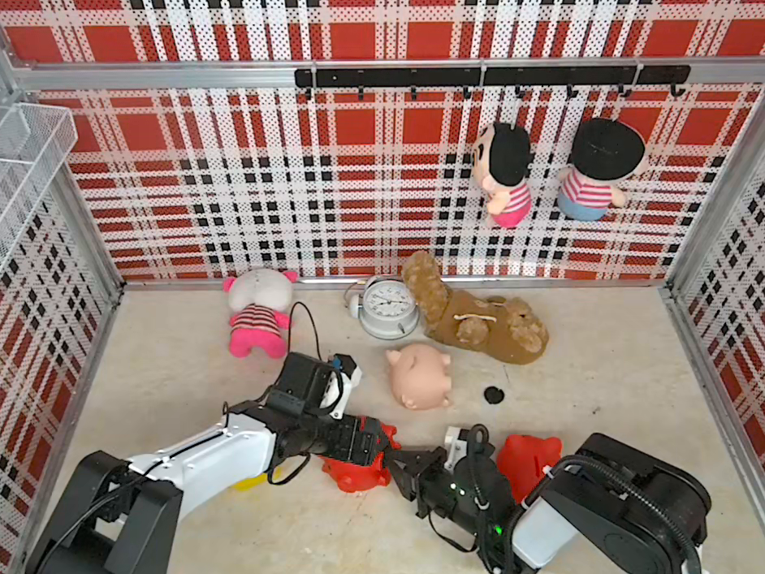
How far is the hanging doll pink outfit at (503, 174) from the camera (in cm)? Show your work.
Opposite edges: (503, 123), (503, 226)
True span: about 16.5 cm
Apparent span = 226 - 123 = 103 px
Focal length: about 590 px
Depth = focal length * true span / apparent span = 590 * 16.5 / 103 = 94.5 cm
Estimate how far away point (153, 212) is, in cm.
114.2
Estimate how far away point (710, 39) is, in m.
0.898
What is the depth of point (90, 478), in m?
0.488
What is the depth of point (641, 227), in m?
1.183
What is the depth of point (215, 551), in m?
0.900
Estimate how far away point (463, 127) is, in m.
1.018
